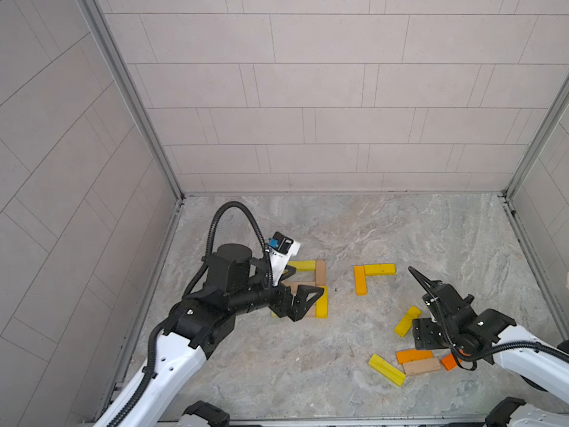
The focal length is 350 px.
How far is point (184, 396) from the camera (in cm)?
81.2
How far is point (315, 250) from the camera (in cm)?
107.8
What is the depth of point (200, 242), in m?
1.097
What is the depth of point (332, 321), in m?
0.934
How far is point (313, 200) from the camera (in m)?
1.218
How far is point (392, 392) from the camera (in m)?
0.821
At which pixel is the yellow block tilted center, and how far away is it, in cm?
(398, 377), 81.8 cm
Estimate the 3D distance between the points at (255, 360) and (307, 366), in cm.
13.1
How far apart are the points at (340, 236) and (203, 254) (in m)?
0.429
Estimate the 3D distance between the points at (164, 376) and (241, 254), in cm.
19.7
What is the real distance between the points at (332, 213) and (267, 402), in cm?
59.9
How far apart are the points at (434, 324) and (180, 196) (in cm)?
93.9
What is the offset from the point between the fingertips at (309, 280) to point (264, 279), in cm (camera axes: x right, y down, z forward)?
-7.8, -1.6, -8.6
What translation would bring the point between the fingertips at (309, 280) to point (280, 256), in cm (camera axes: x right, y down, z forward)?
-4.6, -5.9, -9.6
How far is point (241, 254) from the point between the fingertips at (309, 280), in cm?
20.1
